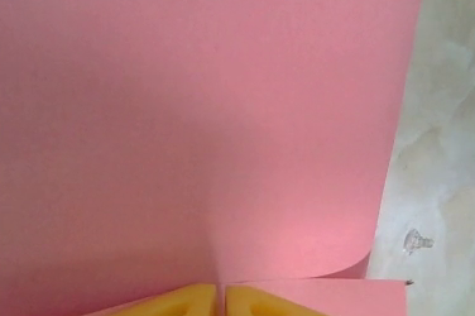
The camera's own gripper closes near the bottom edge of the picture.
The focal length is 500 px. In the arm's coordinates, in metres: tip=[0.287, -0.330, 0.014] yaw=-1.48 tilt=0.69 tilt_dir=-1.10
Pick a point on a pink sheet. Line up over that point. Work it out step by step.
Pink sheet: at (168, 41)
Where the gripper would land: (214, 304)
Offset right in the picture ≈ -0.009 m
Offset up in the picture ≈ 0.050 m
Picture right, in the arm's axes = (cos(yaw), sin(yaw)) = (cos(-1.48), sin(-1.48)) = (0.091, -0.996)
Picture up, in the arm's axes = (-sin(yaw), cos(yaw)) = (0.996, 0.091)
Move = offset right * picture right + offset up * picture up = -0.009 * (0.091, -0.996) + 0.050 * (0.996, 0.091) = (0.049, 0.014) m
Goal = tip + move = (0.287, -0.330) + (0.049, 0.014) = (0.336, -0.316) m
Distance to move = sqrt(0.049^2 + 0.014^2) = 0.051 m
Lined up to begin with (within 0.02 m)? 0.051 >= 0.02, so no
